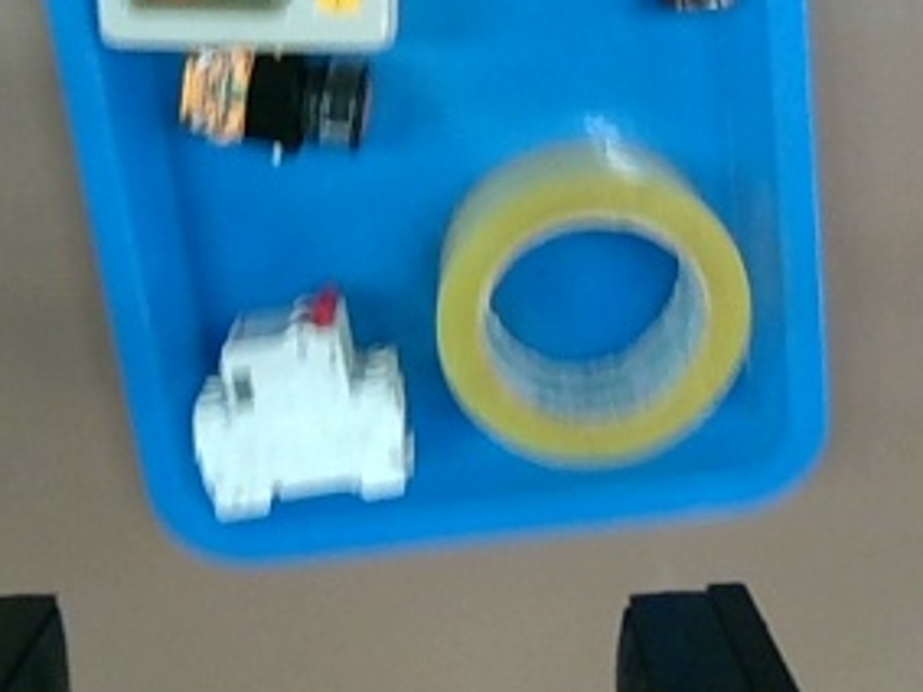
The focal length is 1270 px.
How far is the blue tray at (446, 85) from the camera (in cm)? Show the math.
Real size ≈ 26.1 cm
Opposite edges: (76, 136), (803, 36)
Apparent size = √((803 - 76)² + (136 - 36)²) = 734 px
Depth = focal length × real size / apparent size = 1270 × 26.1 / 734 = 45.2 cm
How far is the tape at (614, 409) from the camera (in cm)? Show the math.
Real size ≈ 11.8 cm
Opposite edges: (595, 145), (595, 465)
Apparent size = 465 - 145 = 320 px
Depth = focal length × real size / apparent size = 1270 × 11.8 / 320 = 46.8 cm
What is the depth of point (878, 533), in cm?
53.0
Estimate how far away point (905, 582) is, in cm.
53.6
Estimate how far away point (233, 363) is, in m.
0.47
